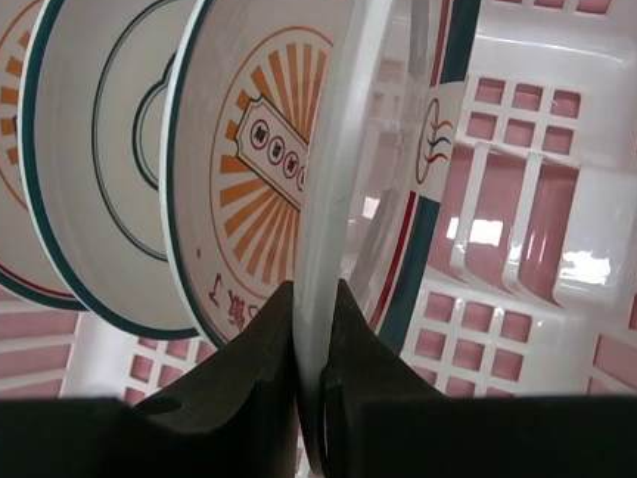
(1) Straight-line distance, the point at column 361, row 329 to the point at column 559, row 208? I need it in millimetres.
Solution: Approximately 184 mm.
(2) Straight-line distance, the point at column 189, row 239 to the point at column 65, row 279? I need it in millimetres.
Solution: Approximately 49 mm.
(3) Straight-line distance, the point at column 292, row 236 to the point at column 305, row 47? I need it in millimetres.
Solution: Approximately 77 mm.
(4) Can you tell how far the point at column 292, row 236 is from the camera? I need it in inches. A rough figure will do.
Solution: 10 in from the camera.
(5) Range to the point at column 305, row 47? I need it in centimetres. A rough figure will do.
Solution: That's 23 cm.
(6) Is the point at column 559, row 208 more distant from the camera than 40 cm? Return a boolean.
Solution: False
